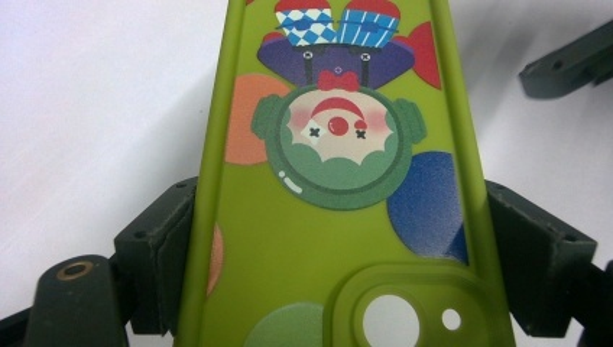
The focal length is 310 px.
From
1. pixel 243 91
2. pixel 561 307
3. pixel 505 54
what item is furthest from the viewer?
pixel 505 54

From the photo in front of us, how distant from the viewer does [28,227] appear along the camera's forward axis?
0.511 ft

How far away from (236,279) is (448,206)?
5.2 cm

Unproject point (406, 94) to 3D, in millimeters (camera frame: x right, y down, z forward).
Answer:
(27, -21, 84)

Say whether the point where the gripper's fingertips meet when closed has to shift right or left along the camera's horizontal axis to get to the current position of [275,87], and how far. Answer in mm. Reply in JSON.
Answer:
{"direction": "left", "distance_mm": 18}

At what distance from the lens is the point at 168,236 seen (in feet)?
0.212

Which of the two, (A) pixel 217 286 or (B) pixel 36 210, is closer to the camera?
(A) pixel 217 286

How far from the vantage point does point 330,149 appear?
0.260 ft

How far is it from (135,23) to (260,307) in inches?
8.37

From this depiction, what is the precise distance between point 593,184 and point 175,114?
0.249 meters

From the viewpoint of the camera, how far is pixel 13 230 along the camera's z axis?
15.5cm

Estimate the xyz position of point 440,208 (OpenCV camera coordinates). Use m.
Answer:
(0.032, 0.008, 0.074)

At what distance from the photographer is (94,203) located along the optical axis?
0.531 ft

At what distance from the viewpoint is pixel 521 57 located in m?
0.214

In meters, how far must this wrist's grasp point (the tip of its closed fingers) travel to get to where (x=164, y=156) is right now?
0.108

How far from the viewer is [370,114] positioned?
8.2cm

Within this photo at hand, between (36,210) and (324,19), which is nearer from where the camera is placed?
(324,19)

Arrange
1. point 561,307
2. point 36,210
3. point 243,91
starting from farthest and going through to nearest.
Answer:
point 36,210 > point 243,91 > point 561,307

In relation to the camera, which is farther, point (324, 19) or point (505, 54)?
point (505, 54)

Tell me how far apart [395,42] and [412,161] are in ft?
0.118

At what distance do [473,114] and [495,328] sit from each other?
161 mm

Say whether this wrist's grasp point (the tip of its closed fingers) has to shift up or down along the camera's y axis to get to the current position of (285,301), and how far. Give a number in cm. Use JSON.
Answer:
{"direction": "down", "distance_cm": 2.0}

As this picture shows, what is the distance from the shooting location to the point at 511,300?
0.225ft

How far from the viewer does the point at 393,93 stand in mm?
84

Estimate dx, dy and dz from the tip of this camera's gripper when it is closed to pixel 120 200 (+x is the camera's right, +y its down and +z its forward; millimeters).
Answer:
(-107, 6, 50)

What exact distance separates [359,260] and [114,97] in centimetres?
18.1

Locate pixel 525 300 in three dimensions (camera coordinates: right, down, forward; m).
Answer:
(0.046, 0.027, 0.066)
